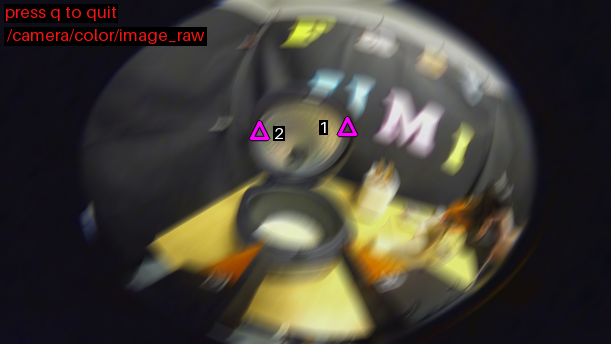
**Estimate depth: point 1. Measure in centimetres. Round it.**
28

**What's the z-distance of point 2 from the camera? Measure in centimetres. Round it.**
28

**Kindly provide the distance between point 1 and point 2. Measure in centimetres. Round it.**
18

